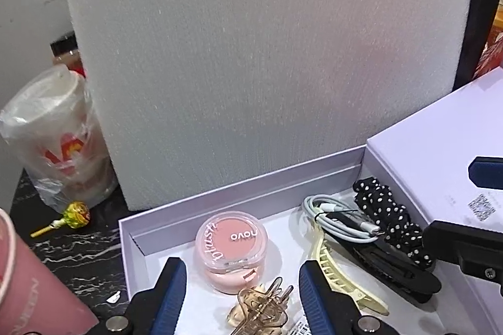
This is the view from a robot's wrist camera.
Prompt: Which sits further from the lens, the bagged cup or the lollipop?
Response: lollipop

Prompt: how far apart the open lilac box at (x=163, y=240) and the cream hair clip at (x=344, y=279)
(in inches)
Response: 6.0

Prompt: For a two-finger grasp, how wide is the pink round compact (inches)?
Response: 2.1

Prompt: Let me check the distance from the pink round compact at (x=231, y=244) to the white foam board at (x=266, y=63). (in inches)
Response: 5.5

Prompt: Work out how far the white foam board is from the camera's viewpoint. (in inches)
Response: 8.4

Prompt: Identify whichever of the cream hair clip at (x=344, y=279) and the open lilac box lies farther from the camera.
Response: open lilac box

